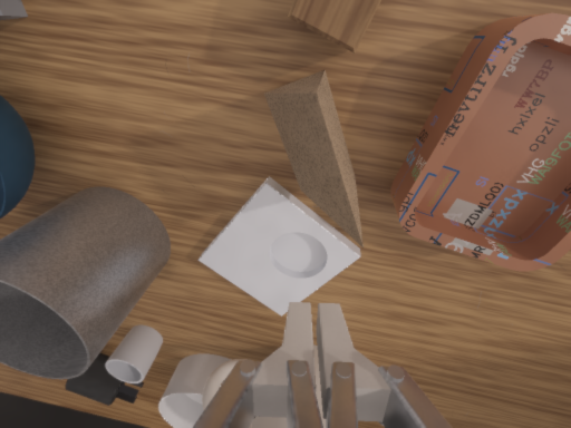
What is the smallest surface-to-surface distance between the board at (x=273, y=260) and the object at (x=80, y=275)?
2.2 cm
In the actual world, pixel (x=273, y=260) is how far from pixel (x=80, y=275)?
10.1 cm
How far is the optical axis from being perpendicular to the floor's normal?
58 deg
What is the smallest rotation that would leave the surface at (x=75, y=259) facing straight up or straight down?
90 deg
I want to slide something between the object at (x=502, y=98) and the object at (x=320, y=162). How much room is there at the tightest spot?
2.0 cm
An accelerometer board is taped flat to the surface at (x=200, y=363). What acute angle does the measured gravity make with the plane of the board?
1 deg
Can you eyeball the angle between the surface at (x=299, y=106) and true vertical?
26 deg
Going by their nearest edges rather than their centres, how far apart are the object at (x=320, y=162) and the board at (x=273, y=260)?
0.5 cm
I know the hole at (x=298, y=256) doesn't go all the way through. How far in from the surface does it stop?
0.6 cm
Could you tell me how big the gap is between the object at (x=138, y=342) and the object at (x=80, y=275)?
5.7 cm
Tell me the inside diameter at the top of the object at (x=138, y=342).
2.7 cm
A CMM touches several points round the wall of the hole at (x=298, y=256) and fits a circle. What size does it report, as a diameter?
3.5 cm
